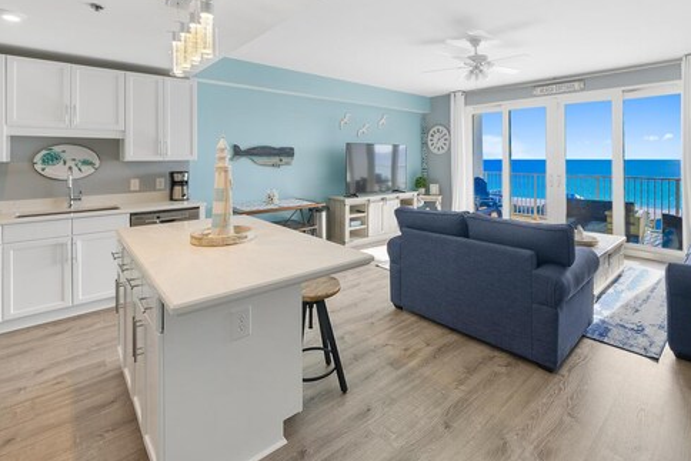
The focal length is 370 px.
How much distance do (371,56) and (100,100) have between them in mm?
2800

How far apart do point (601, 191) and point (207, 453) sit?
6.19 metres

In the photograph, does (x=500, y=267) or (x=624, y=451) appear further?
(x=500, y=267)

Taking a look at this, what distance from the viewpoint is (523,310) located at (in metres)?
2.30

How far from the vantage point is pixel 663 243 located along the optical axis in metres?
4.74

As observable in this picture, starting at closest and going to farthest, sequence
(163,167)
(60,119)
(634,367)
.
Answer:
(634,367)
(60,119)
(163,167)

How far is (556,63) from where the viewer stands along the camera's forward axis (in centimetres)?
445

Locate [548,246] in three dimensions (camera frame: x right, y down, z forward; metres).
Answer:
(1.31, 0.10, 2.26)

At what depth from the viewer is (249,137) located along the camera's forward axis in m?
4.99

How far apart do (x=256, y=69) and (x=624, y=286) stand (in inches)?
194

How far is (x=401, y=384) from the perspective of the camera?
2238mm

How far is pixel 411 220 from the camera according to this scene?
10.2ft

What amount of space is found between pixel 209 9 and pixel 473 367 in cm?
246

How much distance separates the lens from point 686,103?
3.99m

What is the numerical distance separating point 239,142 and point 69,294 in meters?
2.41

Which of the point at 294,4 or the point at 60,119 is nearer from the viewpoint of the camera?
the point at 294,4

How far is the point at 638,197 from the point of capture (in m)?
5.16

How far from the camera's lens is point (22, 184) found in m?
3.71

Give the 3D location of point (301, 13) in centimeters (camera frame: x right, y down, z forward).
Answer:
(-35, -186, 319)

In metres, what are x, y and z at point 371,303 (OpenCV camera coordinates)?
(0.27, 0.68, 3.54)

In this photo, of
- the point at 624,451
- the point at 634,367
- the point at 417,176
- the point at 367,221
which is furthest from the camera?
the point at 417,176

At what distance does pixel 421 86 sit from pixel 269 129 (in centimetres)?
266

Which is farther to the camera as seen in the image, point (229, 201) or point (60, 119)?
point (60, 119)
